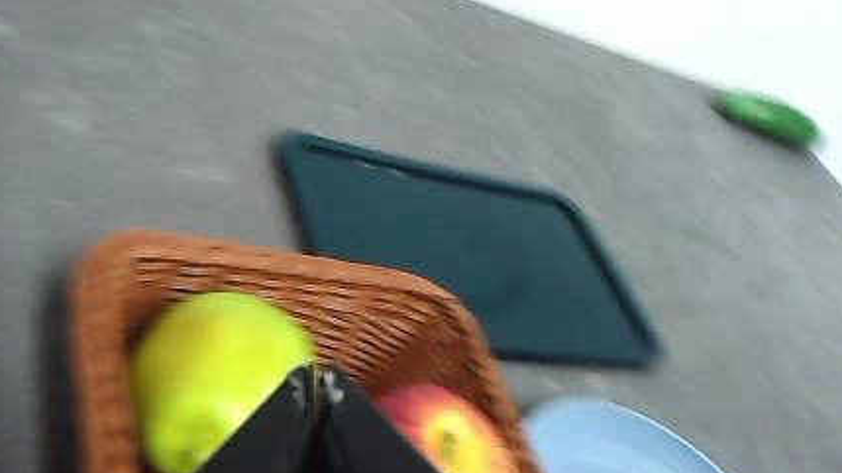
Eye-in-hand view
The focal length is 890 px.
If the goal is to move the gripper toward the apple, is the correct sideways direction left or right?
right
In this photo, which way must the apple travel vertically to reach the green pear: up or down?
up
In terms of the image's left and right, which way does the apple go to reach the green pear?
left
